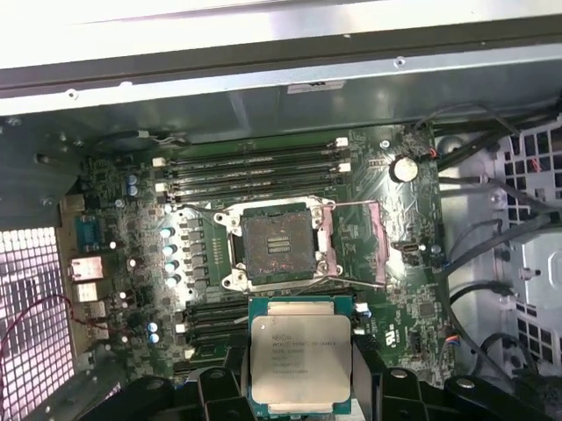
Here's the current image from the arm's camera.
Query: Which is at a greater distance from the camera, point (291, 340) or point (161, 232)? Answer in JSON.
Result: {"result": "point (161, 232)"}
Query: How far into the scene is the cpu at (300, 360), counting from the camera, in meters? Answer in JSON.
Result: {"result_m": 0.147}
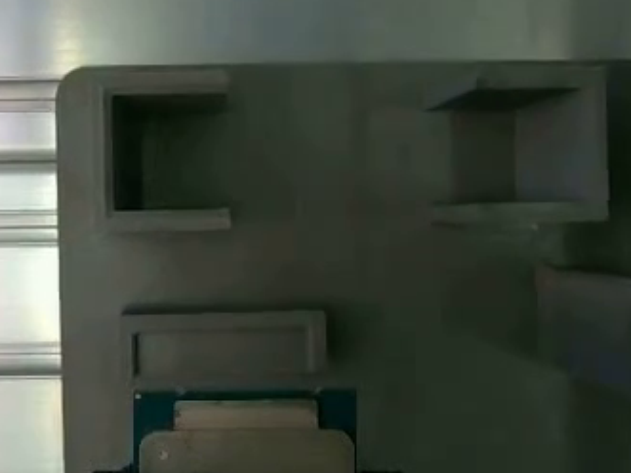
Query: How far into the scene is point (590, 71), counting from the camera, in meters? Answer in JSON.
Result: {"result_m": 0.195}
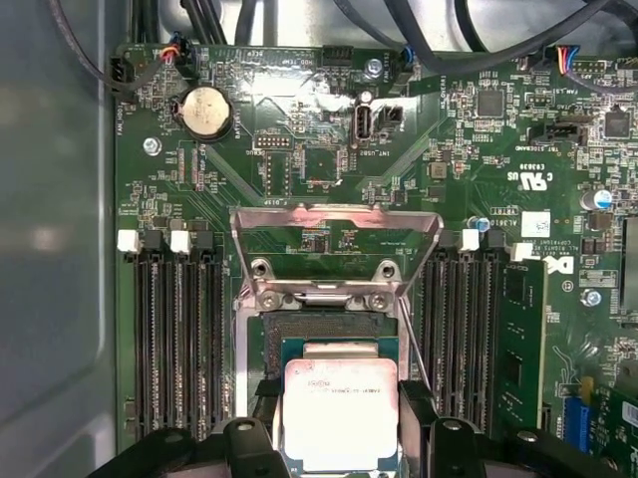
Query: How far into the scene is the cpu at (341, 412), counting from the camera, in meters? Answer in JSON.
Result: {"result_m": 0.142}
